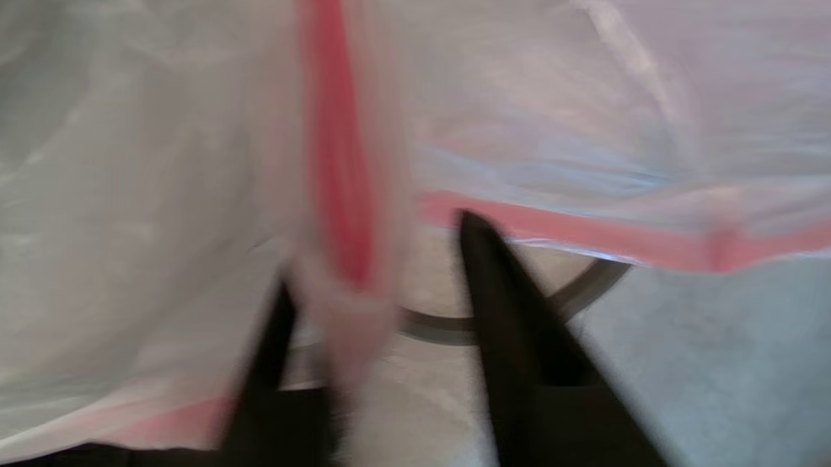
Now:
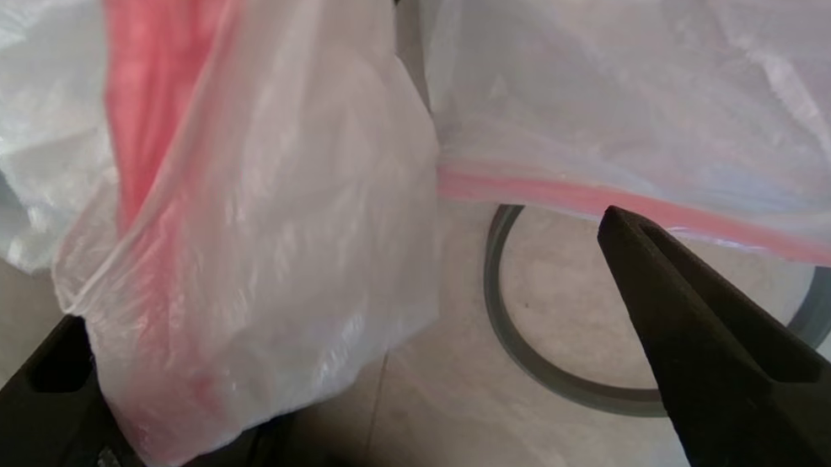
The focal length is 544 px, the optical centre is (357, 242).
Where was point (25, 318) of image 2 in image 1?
out of view
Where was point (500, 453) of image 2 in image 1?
[387, 402]
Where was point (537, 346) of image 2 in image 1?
[401, 300]
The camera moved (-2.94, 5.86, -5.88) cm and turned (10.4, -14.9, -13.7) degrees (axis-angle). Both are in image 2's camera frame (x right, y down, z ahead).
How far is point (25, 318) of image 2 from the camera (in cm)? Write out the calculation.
Same point in image 1: out of view, so can't triangulate
Estimated depth ≈ 61.5 cm
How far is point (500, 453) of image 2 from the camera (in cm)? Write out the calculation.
Same point in image 1: (387, 402)
Lens distortion: small
Corrected for the turn = (387, 402) rotated by (-10.4, 14.9, 13.7) degrees = (484, 547)
Disparity in y = 547 - 453 = 94 px
Pixels from centre = 547 - 242 = 305 px
Depth = (focal length * move down - pixels from centre * move ahead) / disparity = (544 * 5.86 - 305 * (-5.88)) / 94 = (3187.84 - (-1793.4)) / 94 = 4981.24 / 94 = 53.0 cm
